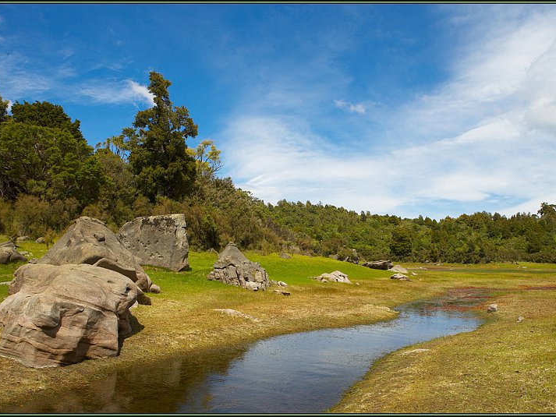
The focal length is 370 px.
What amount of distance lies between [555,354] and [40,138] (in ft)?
203

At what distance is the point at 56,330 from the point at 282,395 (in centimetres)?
896

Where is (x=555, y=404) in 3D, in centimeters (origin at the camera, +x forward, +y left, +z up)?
(1012, -767, -541)

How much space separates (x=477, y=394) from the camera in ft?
37.2

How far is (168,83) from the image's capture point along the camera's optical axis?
245 feet

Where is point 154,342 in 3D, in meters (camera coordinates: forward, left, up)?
(18.42, 6.12, -6.68)

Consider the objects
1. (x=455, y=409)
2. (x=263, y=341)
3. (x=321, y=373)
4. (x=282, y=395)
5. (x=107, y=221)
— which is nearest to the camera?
(x=455, y=409)

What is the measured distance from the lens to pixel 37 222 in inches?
1876

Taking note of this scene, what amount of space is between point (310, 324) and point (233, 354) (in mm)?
8856

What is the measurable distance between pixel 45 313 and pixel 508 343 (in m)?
19.8

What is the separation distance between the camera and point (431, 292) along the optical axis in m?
50.5

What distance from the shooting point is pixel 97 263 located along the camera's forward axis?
2361 centimetres

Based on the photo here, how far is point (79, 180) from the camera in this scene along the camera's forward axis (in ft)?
182

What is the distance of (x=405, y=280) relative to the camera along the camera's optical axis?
63.6m

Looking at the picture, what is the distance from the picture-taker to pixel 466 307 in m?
37.1

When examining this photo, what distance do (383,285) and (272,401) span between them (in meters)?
43.0

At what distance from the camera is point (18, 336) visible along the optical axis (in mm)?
13970

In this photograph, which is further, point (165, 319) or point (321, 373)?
point (165, 319)

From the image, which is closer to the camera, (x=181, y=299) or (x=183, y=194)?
(x=181, y=299)

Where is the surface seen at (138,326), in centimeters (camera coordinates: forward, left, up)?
(2031, 764, -650)

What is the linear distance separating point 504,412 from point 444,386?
8.15 ft

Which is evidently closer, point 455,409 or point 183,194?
point 455,409

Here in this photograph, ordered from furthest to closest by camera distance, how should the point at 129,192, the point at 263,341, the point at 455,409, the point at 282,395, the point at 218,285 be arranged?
the point at 129,192 → the point at 218,285 → the point at 263,341 → the point at 282,395 → the point at 455,409
